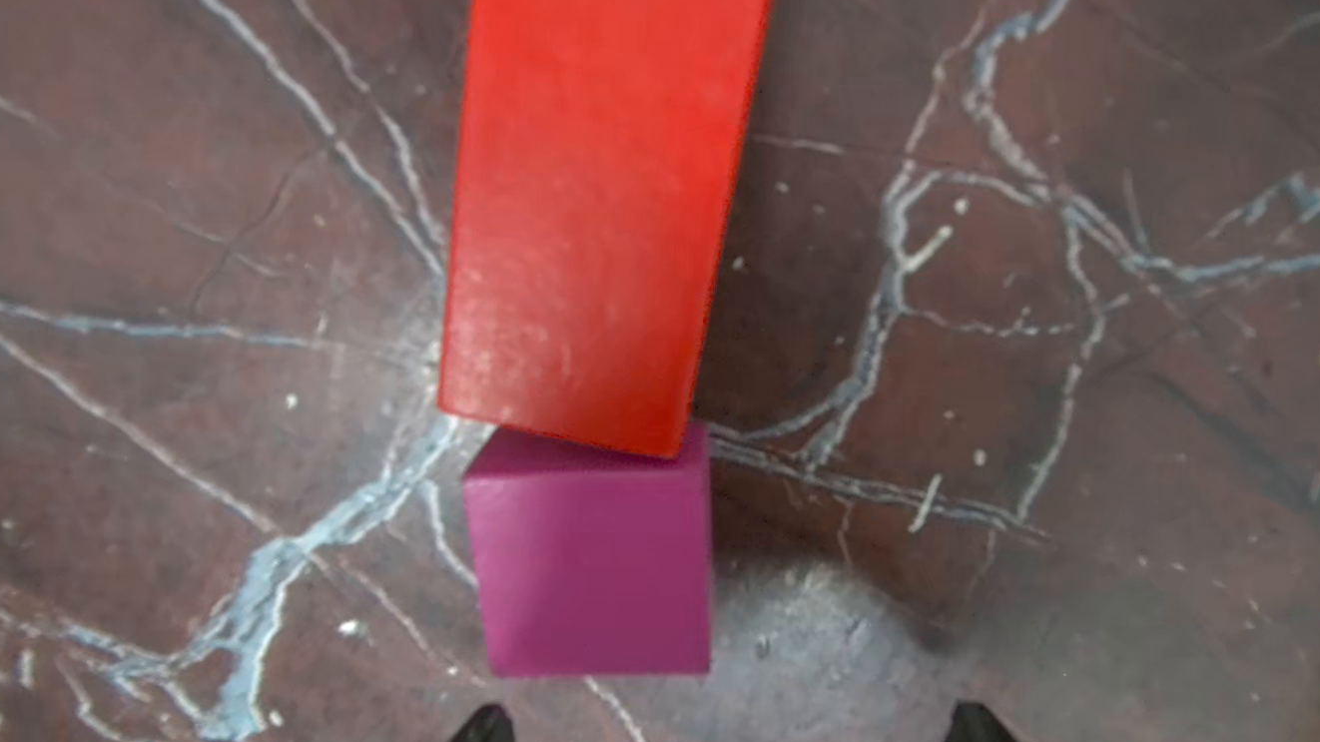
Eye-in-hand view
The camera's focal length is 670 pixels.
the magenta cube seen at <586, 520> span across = 3.0 centimeters
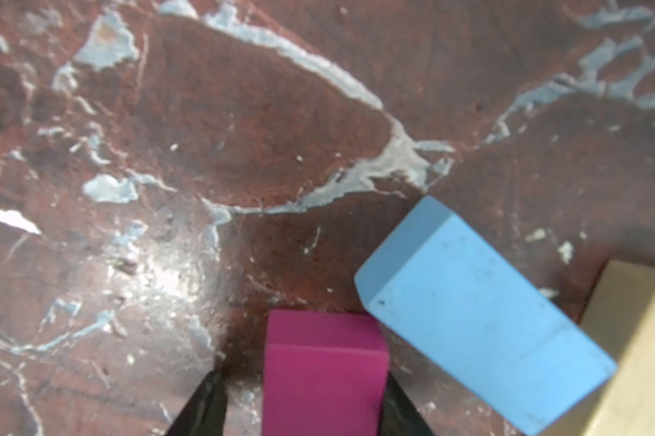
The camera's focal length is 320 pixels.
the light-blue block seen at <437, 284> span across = 2.8 centimeters
